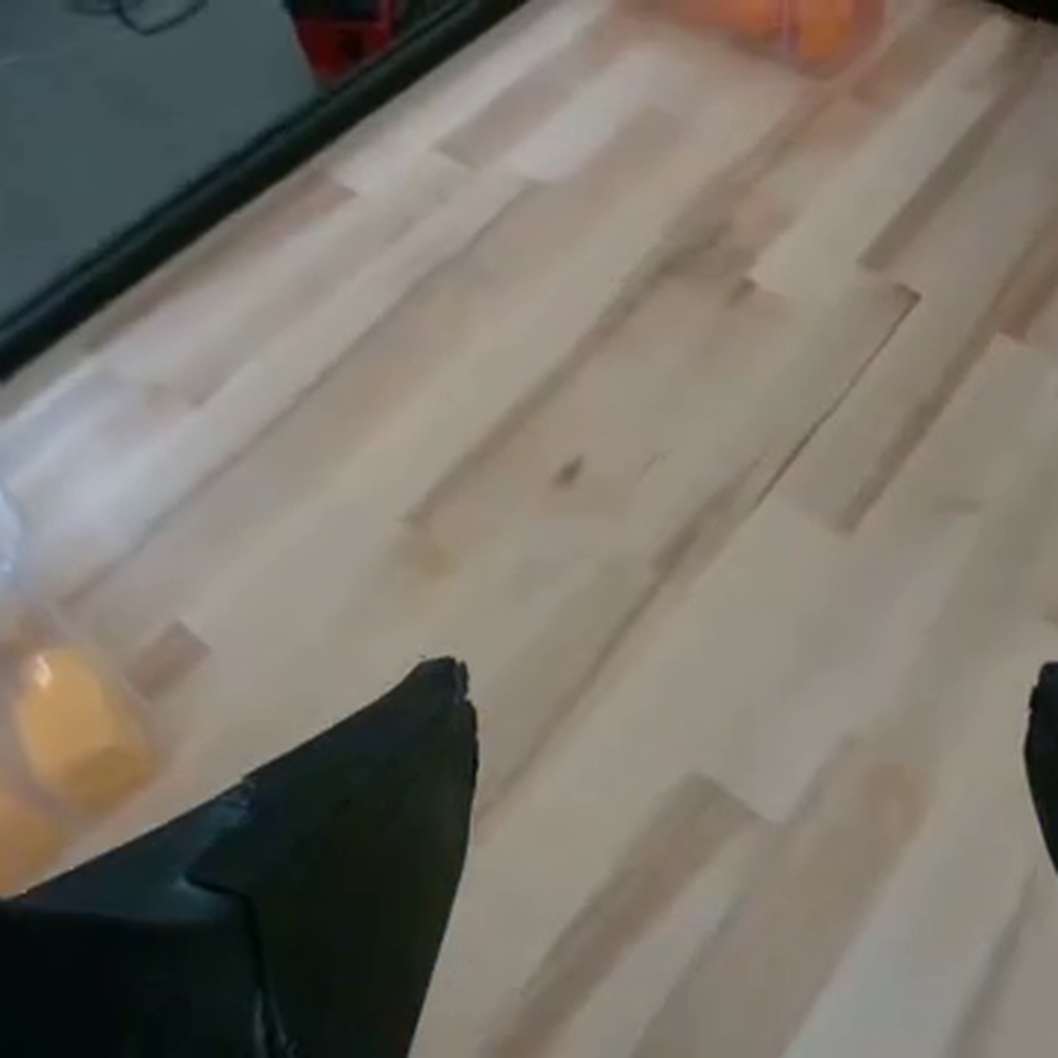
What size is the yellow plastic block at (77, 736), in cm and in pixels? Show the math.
Actual size ≈ 5.9 cm
Endpoints: (30, 674), (122, 796)
Size in the image = sqrt((122 - 30)^2 + (796 - 674)^2) = 153 px
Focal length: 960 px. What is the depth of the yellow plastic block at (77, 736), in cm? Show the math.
Distance = focal length * actual size / size in the image = 960 * 5.9 / 153 = 37.0 cm
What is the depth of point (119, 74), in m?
2.020
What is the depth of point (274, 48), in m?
2.054
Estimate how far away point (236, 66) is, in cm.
202.5
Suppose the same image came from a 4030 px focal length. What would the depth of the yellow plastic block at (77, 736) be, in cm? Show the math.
Distance = focal length * actual size / size in the image = 4030 * 5.9 / 153 = 155.4 cm
